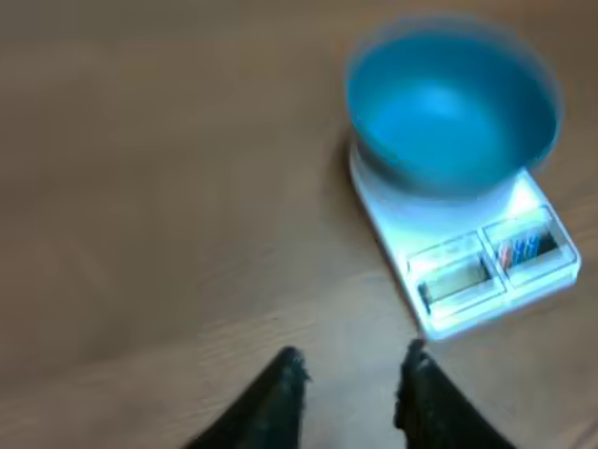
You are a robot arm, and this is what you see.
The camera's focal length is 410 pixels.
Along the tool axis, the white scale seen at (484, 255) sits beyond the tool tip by 0.22 meters.
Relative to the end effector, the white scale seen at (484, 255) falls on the right.
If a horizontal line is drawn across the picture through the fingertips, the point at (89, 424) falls below it.
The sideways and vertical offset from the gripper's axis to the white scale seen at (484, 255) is 0.10 meters to the right and 0.10 meters down.
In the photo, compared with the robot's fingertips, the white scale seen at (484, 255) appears higher.
